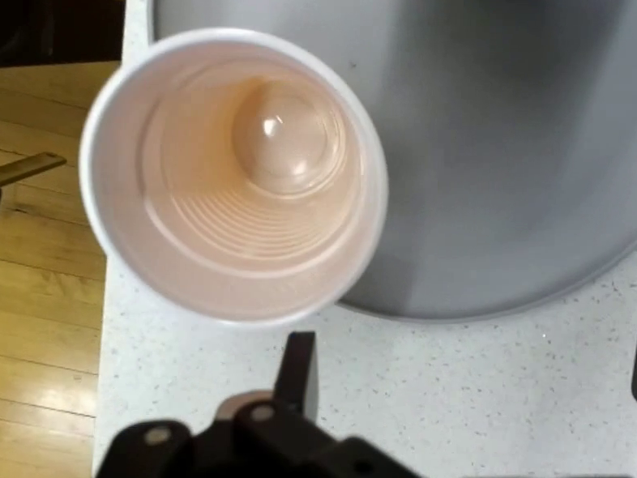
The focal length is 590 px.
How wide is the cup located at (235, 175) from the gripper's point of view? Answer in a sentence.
The cup located at (235, 175) has a width of 9.5 cm.
